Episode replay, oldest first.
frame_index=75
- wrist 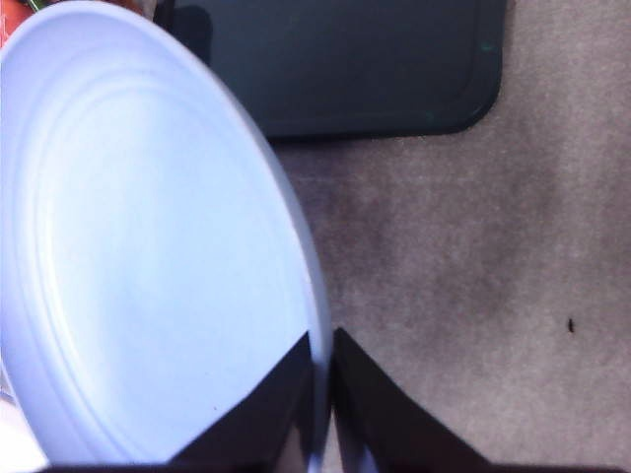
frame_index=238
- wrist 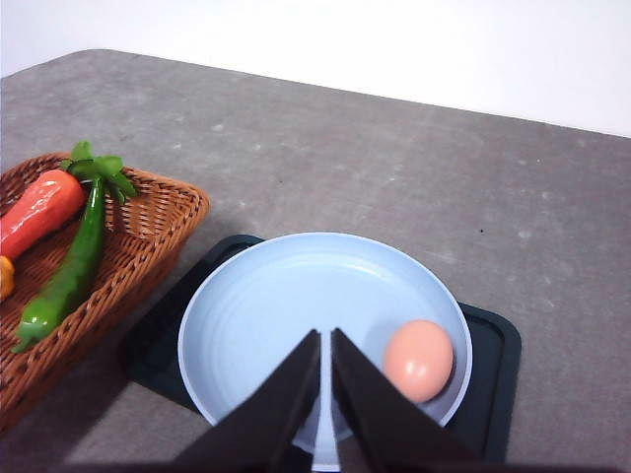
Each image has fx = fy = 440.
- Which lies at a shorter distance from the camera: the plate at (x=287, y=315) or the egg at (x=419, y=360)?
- the egg
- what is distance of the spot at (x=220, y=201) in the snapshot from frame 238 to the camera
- 483 millimeters
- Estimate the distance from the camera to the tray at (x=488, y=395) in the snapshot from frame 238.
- 303 millimeters
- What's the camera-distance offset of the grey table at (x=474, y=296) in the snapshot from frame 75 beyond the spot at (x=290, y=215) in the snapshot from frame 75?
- 115 millimeters
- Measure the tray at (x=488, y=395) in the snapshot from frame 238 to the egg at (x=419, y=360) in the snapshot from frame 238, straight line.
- 65 millimeters
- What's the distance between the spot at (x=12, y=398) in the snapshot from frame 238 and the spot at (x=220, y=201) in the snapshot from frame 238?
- 279 millimeters
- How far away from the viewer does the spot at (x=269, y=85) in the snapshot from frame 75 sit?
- 292 millimeters
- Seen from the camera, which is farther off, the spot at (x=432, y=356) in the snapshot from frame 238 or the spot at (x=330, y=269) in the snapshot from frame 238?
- the spot at (x=330, y=269) in the snapshot from frame 238
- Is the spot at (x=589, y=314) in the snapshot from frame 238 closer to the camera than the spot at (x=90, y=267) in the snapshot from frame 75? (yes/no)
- no
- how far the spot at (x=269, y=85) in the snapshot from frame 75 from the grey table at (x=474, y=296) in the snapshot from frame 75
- 185 millimeters
